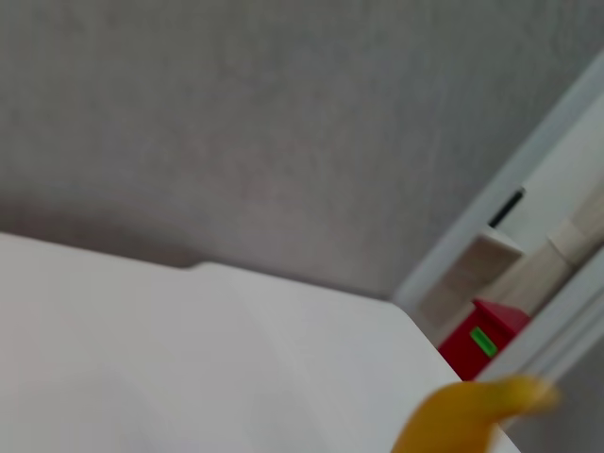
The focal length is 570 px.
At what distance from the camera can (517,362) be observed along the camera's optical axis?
0.79m

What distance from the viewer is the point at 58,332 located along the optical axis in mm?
376

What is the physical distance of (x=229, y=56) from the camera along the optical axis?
45.5 centimetres

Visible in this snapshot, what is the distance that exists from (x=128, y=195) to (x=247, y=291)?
14.2 centimetres

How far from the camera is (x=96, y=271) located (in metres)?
0.44

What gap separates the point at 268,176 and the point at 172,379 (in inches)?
8.95

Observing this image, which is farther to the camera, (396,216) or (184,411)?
(396,216)

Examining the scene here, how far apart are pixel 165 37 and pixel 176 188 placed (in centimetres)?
14.0

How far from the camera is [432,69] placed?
56.0 cm

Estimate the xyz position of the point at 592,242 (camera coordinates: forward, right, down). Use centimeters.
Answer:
(194.2, 99.1, 4.4)

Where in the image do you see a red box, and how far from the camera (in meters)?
(481,341), 1.652 meters

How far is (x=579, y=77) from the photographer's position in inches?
26.56

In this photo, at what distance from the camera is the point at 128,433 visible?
345 mm

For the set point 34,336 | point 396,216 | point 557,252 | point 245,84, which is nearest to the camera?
point 34,336

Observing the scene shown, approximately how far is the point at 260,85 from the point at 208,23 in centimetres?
7.4

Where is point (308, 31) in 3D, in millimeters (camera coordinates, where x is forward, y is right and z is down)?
(473, 10, -162)

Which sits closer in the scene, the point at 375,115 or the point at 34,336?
the point at 34,336

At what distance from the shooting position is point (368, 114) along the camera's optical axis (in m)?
0.56
